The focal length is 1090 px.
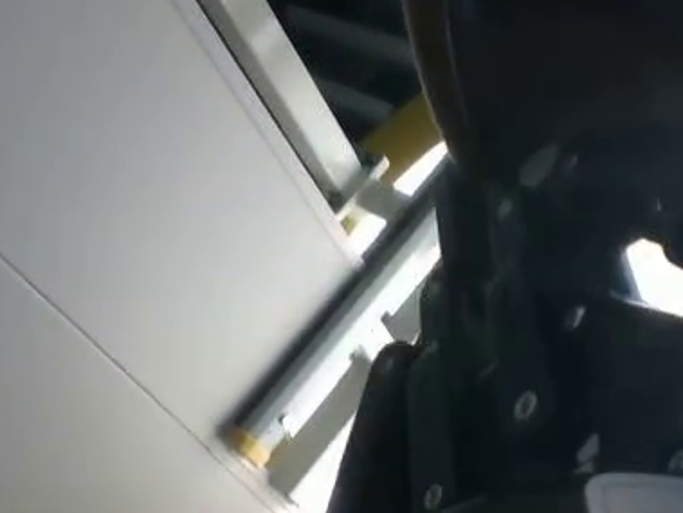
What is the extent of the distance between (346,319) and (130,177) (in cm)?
41.6

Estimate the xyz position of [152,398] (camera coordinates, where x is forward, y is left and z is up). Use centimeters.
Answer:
(151.8, 26.3, -19.8)

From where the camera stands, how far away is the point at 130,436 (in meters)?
1.51

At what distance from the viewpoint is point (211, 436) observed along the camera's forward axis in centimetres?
161.5

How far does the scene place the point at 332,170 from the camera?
1786 mm

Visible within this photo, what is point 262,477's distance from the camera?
1.66 meters

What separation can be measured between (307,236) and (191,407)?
0.984 feet

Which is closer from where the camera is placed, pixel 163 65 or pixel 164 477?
pixel 163 65

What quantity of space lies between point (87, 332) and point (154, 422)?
7.71 inches

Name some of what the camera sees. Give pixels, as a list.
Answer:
- cup (591, 15)

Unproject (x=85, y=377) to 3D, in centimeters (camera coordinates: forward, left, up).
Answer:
(142.4, 33.2, -15.7)

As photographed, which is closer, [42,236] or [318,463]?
[42,236]

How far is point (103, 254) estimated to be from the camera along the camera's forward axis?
1371 millimetres

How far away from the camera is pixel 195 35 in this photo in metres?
1.34

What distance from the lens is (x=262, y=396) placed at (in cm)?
164.0

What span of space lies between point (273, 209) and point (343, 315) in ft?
0.64

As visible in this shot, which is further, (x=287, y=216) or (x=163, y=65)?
(x=287, y=216)

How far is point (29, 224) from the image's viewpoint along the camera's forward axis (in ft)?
4.23
